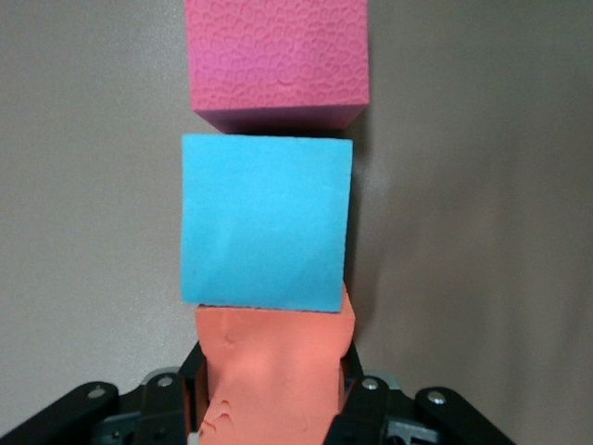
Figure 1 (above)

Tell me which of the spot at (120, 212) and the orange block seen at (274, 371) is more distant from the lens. The spot at (120, 212).
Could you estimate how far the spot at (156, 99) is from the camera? 172 mm.
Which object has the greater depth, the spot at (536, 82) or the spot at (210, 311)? The spot at (536, 82).
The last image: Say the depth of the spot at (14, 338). 189 mm.
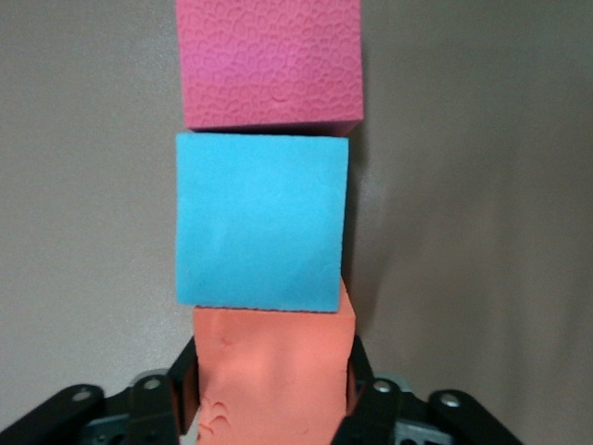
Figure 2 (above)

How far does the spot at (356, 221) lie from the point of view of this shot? 184 mm.
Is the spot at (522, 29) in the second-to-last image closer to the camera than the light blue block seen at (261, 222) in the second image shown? No.
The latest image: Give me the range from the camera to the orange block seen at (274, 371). 129 mm.
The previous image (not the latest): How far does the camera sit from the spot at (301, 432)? 132 mm.
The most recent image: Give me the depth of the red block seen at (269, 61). 115 mm.
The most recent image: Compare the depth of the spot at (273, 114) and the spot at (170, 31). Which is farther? The spot at (170, 31).
